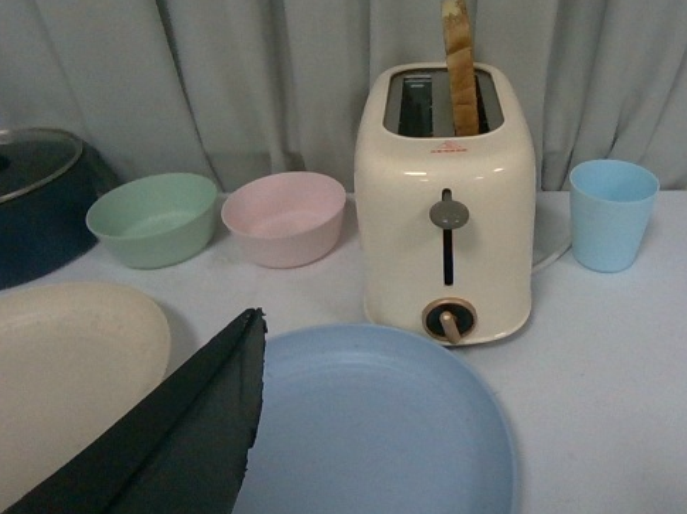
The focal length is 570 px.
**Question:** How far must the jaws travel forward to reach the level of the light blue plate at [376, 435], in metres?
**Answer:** 0.162 m more.

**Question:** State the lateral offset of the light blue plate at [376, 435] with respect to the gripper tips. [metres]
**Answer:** Roughly 0.042 m to the left.

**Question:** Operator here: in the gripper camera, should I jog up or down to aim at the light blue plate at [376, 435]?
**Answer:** Down, in the image.

